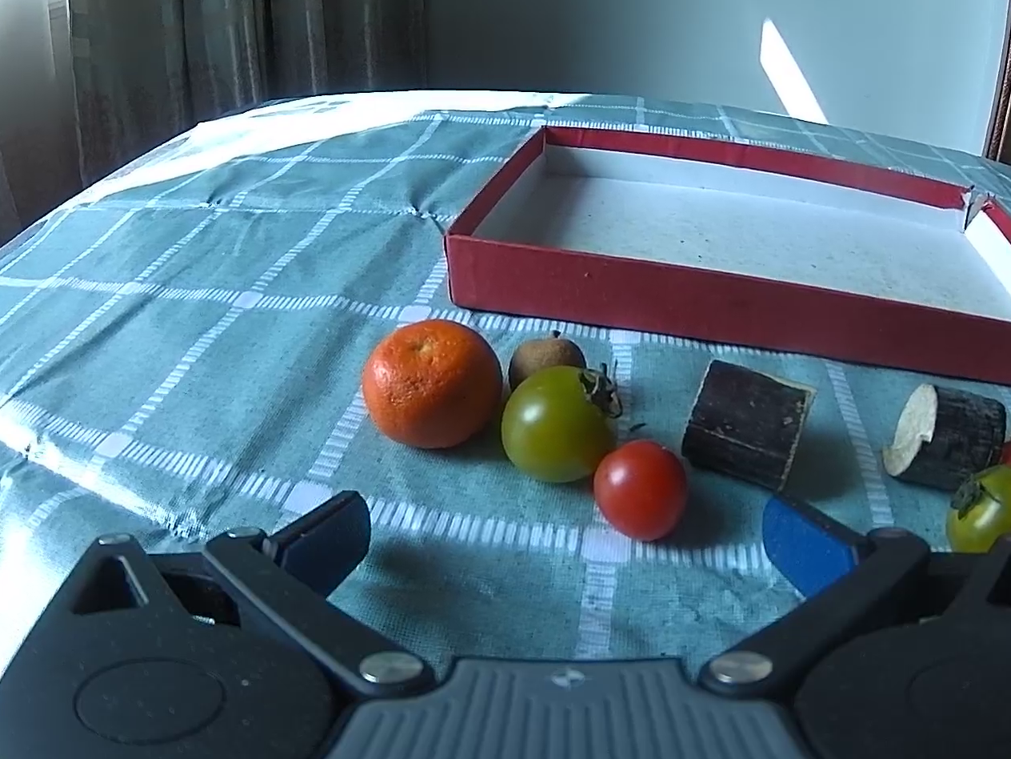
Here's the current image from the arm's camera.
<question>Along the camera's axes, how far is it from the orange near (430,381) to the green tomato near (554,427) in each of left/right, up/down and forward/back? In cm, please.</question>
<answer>3.7 right; 1.2 down; 1.1 back</answer>
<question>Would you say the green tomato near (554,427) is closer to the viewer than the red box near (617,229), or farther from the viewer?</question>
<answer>closer</answer>
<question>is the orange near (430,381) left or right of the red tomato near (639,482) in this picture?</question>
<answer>left</answer>
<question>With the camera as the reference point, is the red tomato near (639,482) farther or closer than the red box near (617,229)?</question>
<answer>closer</answer>
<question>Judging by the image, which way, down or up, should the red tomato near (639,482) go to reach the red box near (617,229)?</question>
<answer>up</answer>
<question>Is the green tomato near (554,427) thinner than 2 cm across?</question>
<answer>no</answer>
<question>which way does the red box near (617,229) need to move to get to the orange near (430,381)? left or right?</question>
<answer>left</answer>
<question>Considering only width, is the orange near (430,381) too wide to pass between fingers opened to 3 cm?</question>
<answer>yes</answer>
